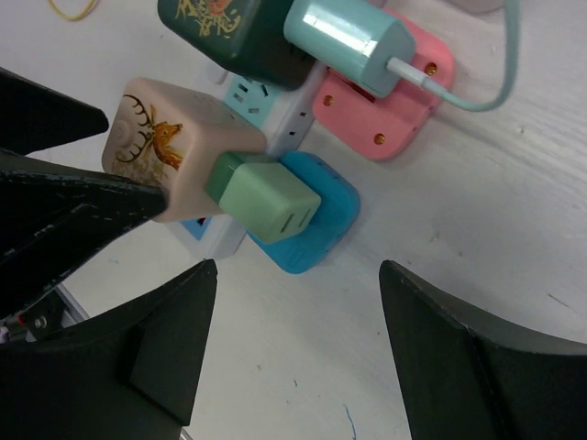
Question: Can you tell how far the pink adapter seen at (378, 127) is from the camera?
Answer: about 184mm

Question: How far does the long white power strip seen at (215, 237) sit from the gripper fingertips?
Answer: about 107mm

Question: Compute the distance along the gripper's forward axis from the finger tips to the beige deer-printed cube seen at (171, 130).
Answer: about 56mm

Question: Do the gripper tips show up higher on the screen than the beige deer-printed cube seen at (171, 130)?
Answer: no

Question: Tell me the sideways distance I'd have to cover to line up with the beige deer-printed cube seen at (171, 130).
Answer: left 57mm

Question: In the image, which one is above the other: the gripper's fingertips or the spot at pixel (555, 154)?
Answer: the spot at pixel (555, 154)

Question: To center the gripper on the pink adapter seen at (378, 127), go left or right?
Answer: right

